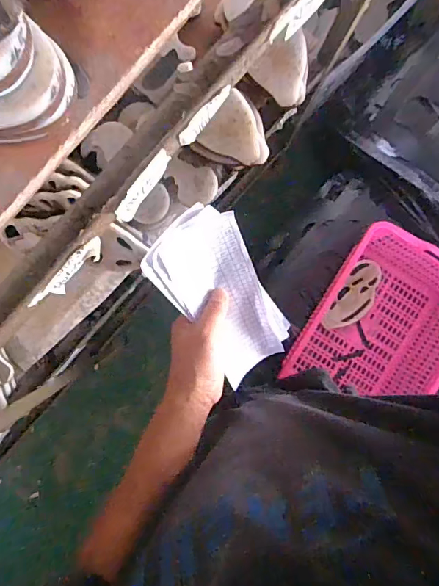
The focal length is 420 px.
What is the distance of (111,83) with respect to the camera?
0.356 metres

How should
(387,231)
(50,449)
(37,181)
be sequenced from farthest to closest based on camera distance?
(50,449) > (387,231) > (37,181)

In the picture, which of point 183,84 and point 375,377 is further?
point 375,377

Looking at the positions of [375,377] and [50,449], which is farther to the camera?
[50,449]

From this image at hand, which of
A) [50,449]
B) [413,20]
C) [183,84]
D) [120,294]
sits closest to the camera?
[183,84]

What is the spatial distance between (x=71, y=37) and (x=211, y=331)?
0.297 m

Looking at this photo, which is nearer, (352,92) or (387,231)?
(387,231)

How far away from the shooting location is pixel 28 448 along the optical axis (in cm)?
146.9

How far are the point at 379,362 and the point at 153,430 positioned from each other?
945mm

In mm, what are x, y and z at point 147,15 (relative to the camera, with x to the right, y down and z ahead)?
(-61, -236, 356)

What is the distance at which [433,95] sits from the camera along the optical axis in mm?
1091

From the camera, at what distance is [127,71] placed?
1.173 feet

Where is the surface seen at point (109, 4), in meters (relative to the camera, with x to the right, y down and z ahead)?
(-0.093, -0.243, 0.354)

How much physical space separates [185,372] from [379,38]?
1.152m

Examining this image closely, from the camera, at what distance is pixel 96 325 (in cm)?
85.6

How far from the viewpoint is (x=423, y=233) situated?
1213mm

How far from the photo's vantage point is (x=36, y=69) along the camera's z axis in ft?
0.923

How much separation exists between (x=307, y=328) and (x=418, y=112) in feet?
2.110

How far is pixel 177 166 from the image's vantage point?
746mm

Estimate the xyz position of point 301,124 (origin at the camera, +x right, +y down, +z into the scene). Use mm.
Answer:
(231, -475, 1183)

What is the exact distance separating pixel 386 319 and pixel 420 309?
0.102m

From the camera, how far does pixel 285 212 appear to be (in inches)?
49.39
